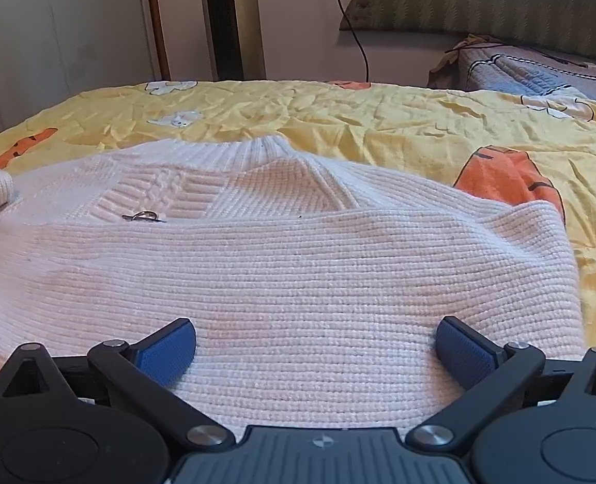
larger camera distance the spot at x=548, y=305 or the spot at x=27, y=87 ... The spot at x=27, y=87.
distant one of the spot at x=512, y=4, the spot at x=71, y=220 ... The spot at x=512, y=4.
measured distance the spot at x=512, y=4 to the spot at x=241, y=198 ... 1.155 meters.
sensor-to-spot at x=84, y=365 distance ... 0.083 meters.
